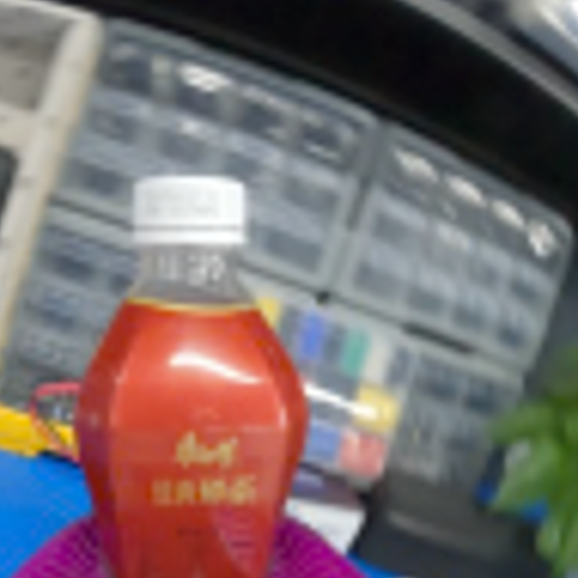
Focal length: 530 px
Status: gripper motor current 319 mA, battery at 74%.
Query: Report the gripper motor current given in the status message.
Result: 319 mA
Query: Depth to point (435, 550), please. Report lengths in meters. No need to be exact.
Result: 0.40 meters
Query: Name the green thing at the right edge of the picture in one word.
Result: Plant
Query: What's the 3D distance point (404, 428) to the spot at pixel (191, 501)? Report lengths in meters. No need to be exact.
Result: 0.51 meters
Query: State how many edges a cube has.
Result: 12 edges
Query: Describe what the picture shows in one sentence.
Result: A bottle of red drink with a white cap stands in front of grey storage units with clear drawers, with a green plant off to the right.
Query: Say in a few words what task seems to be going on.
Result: Reaching for or holding a drink bottle
